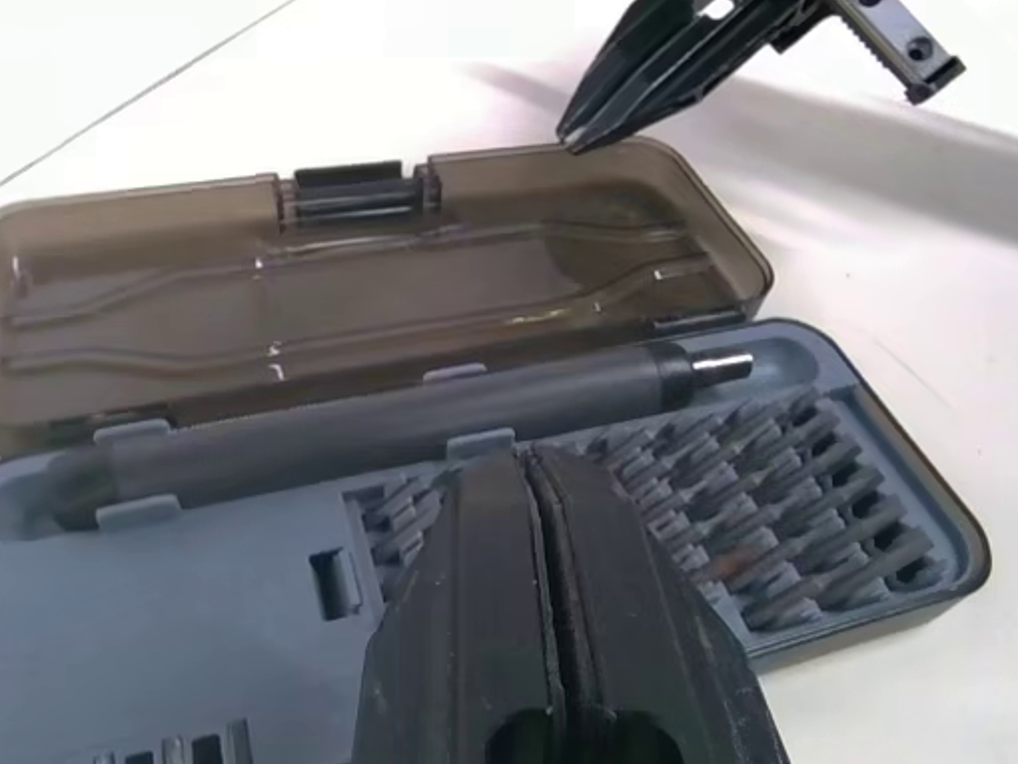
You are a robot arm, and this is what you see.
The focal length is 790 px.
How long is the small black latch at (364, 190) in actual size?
Roughly 0.037 m.
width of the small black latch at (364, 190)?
About 0.016 m, judging by the image.
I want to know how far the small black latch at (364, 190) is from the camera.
About 0.234 m.
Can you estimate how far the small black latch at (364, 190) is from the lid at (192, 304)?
~0.062 m
